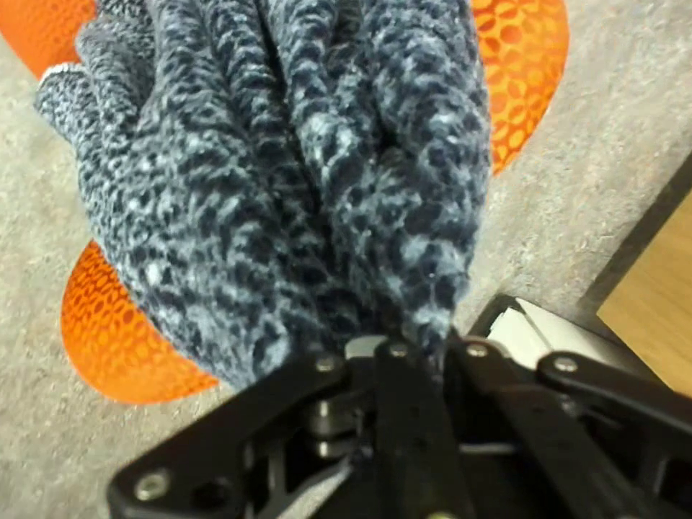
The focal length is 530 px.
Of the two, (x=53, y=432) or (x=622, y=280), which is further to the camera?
(x=53, y=432)

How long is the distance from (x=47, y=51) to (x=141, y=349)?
561 millimetres

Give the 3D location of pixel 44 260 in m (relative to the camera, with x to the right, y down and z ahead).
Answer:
(-0.804, 0.003, 1.353)

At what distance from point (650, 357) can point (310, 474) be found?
1169mm

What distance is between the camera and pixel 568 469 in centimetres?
8.4

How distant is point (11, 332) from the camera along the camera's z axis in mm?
1411

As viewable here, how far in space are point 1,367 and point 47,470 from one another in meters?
0.36

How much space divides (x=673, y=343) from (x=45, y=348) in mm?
1516

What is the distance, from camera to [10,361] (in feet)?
4.71

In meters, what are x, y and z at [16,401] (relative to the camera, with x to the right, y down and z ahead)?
(-0.958, 0.413, 1.472)

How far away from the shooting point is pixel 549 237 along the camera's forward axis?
1.35 metres

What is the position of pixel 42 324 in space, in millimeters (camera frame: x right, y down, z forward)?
(-838, 179, 1404)

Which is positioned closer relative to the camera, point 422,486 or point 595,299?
point 422,486

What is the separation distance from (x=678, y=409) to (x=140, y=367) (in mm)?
376

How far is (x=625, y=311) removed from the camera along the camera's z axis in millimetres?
1218

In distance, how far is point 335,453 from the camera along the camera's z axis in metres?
0.12

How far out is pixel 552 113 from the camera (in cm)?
125.4

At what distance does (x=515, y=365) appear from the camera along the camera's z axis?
0.13 meters

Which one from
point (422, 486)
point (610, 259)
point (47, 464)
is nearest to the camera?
point (422, 486)

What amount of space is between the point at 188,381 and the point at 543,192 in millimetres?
1109

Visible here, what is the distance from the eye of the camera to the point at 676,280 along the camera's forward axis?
1.13 meters

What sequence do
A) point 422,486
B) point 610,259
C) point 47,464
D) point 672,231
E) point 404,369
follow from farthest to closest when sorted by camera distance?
1. point 47,464
2. point 610,259
3. point 672,231
4. point 404,369
5. point 422,486
